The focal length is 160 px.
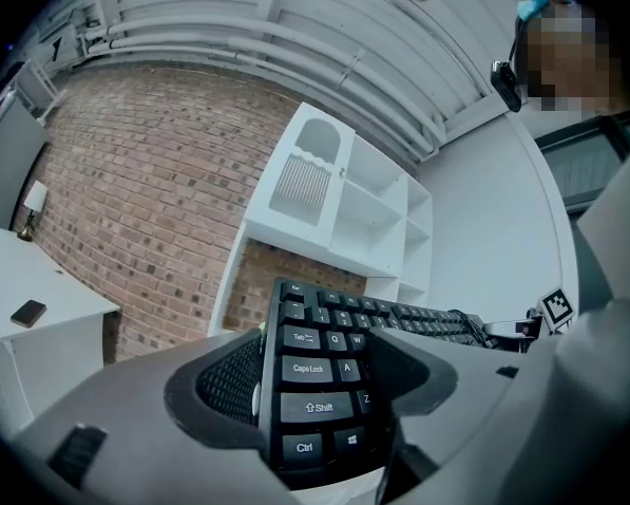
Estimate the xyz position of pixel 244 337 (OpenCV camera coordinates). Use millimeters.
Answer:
(-35, 43, 70)

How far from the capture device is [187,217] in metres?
0.647

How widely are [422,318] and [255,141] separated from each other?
111.1 cm

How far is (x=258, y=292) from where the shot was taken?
75.0 centimetres

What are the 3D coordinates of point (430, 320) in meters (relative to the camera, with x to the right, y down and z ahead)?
(0.105, 0.063, 0.121)

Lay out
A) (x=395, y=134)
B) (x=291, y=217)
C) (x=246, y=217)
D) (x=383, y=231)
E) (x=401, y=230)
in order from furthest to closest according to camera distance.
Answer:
1. (x=395, y=134)
2. (x=383, y=231)
3. (x=401, y=230)
4. (x=291, y=217)
5. (x=246, y=217)

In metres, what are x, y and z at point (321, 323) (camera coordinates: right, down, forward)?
(0.004, 0.044, 0.093)

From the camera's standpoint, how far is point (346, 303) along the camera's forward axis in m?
0.107

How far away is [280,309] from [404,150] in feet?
6.472

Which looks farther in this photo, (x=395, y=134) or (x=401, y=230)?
(x=395, y=134)

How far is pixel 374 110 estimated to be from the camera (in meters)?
1.021

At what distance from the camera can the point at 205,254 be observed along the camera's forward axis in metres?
0.671

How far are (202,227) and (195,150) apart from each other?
1.533 ft

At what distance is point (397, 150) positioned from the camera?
137.5 centimetres

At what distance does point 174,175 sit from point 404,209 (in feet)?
4.107

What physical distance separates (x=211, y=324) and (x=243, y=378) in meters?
0.459

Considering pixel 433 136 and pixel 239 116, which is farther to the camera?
pixel 433 136

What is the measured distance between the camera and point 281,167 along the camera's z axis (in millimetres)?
516

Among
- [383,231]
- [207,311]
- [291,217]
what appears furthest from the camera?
[383,231]

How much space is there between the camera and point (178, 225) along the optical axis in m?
0.628

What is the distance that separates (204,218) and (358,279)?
941 mm

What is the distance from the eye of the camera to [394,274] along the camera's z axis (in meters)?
0.697

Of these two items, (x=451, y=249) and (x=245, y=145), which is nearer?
(x=245, y=145)
